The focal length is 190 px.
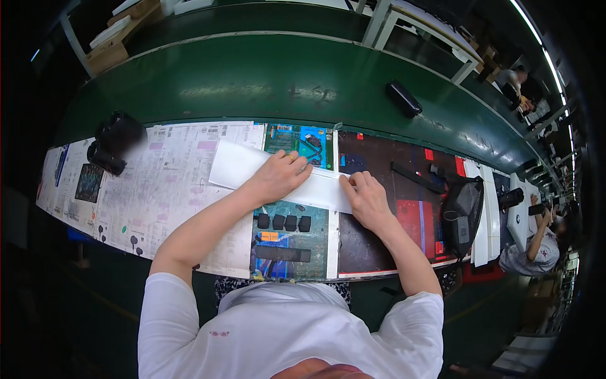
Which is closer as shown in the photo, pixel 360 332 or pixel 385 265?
pixel 360 332

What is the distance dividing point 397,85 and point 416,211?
42.5 cm

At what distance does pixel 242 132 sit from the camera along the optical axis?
0.471 metres

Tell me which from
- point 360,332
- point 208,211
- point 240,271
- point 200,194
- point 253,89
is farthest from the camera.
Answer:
point 253,89

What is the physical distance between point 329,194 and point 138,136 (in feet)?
2.037

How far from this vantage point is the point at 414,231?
44.3 centimetres

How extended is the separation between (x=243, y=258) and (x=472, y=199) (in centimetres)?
70.8

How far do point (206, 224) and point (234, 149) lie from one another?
0.185 meters

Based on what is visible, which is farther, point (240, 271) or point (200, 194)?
point (200, 194)

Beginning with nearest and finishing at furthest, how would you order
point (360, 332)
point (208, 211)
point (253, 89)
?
point (360, 332) < point (208, 211) < point (253, 89)

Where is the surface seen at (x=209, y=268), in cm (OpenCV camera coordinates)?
(-19.9, 16.8, 37.6)

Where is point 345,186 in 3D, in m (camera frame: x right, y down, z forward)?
(0.105, -0.015, 0.429)

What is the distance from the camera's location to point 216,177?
414 millimetres

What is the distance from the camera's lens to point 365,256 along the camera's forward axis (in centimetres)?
41.7

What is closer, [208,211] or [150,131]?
[208,211]

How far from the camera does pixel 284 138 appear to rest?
479 millimetres

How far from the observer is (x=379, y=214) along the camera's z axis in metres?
0.382

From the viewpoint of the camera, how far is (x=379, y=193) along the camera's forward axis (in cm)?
39.0

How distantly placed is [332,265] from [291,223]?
0.430 feet

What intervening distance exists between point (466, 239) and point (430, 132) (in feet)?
1.256

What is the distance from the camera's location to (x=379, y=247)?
0.427m

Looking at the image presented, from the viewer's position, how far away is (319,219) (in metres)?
0.431

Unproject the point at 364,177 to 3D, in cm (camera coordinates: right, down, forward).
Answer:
(14.3, -3.5, 40.4)
